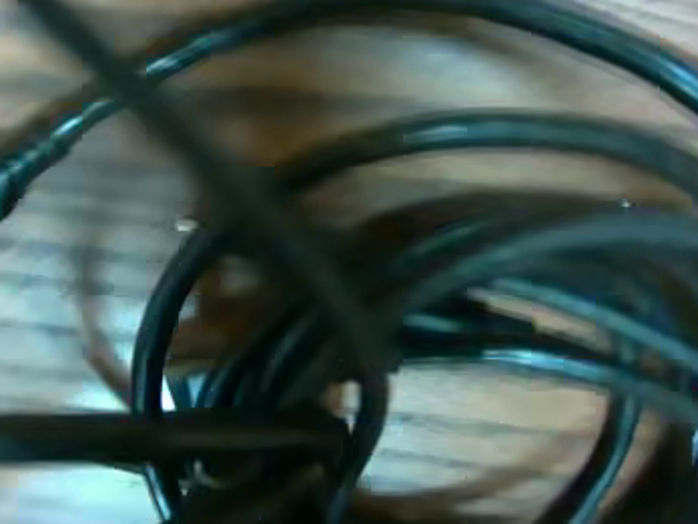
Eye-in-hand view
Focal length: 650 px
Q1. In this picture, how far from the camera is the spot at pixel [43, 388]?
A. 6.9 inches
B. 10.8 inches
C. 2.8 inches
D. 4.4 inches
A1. D.

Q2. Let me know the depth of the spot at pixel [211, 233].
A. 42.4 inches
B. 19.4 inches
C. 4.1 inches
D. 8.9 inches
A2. C.

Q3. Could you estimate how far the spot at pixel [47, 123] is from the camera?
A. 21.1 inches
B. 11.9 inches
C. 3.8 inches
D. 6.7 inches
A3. C.

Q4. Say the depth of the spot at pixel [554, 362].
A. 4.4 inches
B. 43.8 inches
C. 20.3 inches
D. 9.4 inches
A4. A.

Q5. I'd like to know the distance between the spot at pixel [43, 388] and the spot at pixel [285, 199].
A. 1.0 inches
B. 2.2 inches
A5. B.

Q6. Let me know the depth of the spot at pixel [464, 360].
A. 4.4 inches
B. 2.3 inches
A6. A.

